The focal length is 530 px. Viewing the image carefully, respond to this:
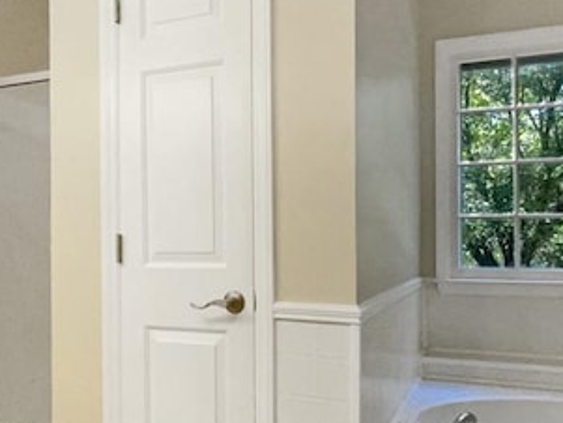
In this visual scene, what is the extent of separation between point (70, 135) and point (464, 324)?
1.75 meters

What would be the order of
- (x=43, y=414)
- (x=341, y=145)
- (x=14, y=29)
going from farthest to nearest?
(x=14, y=29), (x=43, y=414), (x=341, y=145)

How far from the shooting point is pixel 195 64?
5.40ft

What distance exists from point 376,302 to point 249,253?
0.41 meters

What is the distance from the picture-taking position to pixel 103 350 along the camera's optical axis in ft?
5.52

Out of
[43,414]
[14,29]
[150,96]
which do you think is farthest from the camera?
[14,29]

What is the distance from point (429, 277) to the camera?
2.38m

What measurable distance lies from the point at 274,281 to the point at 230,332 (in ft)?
0.66

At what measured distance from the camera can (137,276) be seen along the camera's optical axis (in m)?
1.67

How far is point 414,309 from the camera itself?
220 centimetres

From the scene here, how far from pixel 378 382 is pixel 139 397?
74 cm

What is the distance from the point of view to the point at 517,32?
2.34 metres

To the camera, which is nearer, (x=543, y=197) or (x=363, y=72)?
(x=363, y=72)

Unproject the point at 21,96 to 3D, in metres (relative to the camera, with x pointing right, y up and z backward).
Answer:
(-0.93, 0.40, -2.13)

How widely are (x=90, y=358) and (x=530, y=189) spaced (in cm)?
193

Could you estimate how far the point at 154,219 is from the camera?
1.66 metres

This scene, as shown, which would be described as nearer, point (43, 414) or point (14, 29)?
point (43, 414)

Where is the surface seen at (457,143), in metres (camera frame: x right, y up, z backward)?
(0.82, 0.30, -2.45)

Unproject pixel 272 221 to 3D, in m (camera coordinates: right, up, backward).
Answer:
(-0.02, -0.04, -1.49)

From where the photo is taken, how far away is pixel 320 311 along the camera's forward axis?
4.63ft

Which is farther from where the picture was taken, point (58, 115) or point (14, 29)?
point (14, 29)

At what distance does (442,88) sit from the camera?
8.03 ft

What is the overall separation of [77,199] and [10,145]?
56 centimetres
